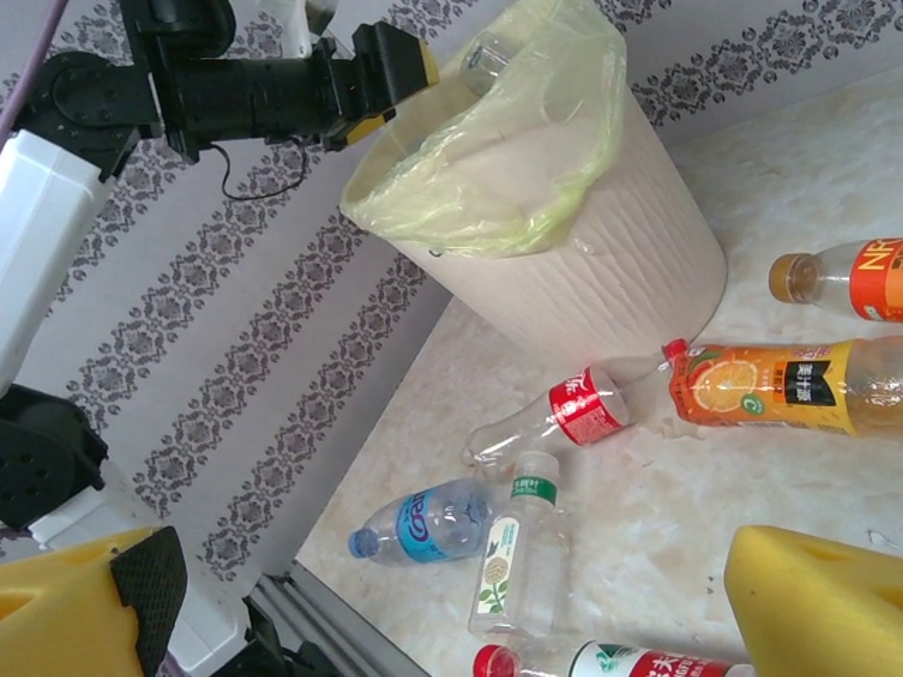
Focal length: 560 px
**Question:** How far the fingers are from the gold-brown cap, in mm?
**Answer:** 442 millimeters

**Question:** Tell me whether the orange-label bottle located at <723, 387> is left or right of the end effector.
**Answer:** right

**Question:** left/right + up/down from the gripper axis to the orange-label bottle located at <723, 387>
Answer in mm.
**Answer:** right 195 millimeters, down 127 millimeters

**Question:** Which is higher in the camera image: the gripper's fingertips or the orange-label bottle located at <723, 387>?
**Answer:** the orange-label bottle located at <723, 387>

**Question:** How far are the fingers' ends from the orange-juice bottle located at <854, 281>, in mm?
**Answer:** 404 millimeters

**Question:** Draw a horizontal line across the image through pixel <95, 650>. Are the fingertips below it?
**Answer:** no

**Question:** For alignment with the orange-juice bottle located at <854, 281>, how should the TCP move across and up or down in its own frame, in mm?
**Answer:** right 277 millimeters, down 53 millimeters

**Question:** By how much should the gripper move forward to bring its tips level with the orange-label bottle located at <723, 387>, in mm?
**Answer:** 274 millimeters

